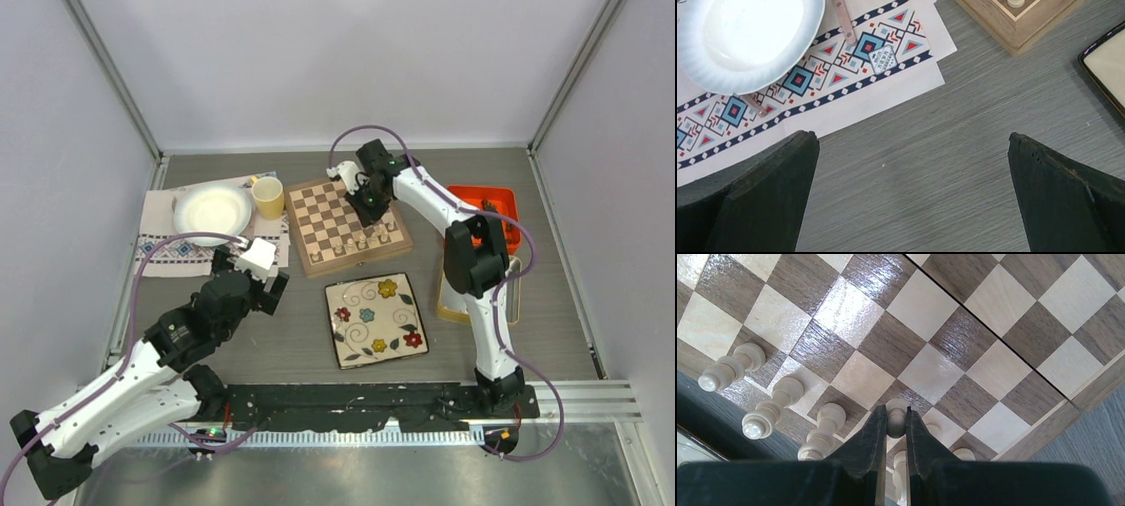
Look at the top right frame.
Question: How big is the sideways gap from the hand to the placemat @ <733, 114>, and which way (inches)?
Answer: 9.0 left

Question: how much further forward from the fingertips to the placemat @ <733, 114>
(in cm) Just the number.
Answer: 16.9

